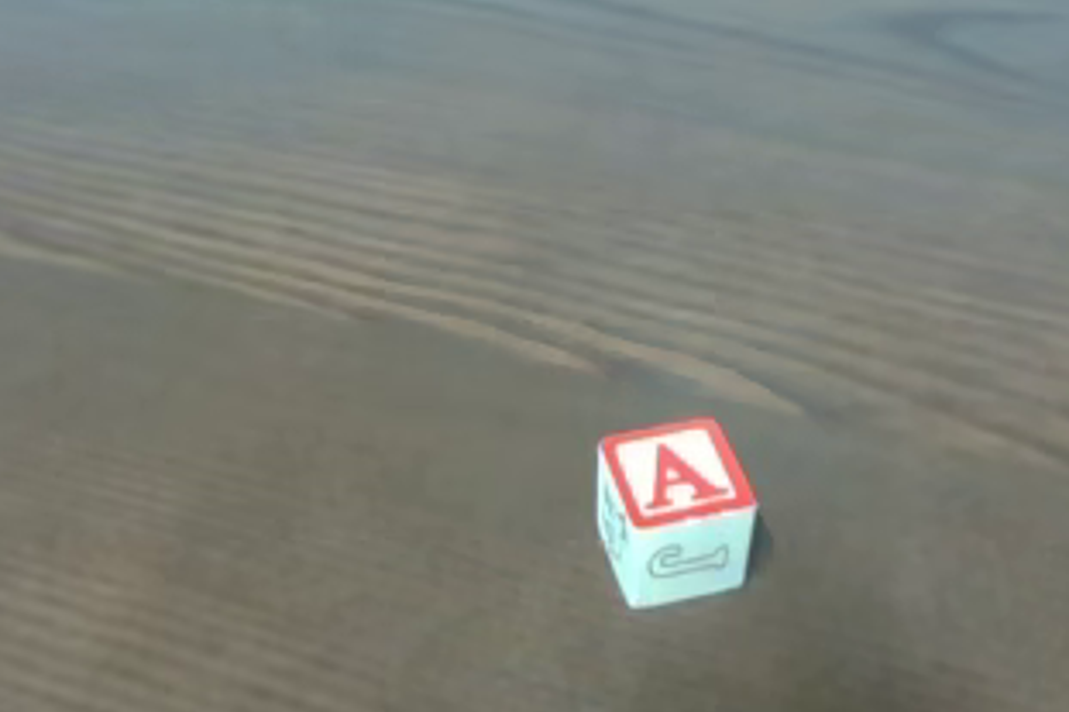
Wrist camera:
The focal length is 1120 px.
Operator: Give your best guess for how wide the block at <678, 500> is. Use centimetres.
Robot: 3.8
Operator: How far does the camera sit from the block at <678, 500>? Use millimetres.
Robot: 252
